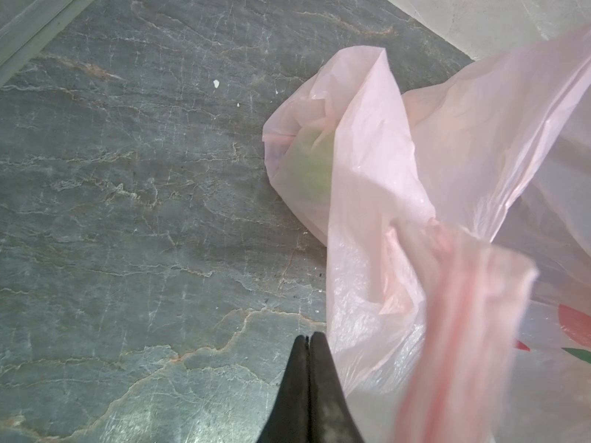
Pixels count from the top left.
> Quick one: the spot at (179,360) nearer the lens than the spot at (354,33)? (Y/N)
Y
> Quick one: the spot at (139,320) nearer the lens than the spot at (422,25)? (Y/N)
Y
> Quick one: the spot at (101,329) nearer the lens than the spot at (96,23)? (Y/N)
Y
> How much distance separates the camera from the spot at (172,43)? Report lengths in mm.
It's about 289 mm away.
> Report the point-to-point distance between the spot at (422,25) and the spot at (354,33). Report lengths in mm.
Approximately 168 mm.
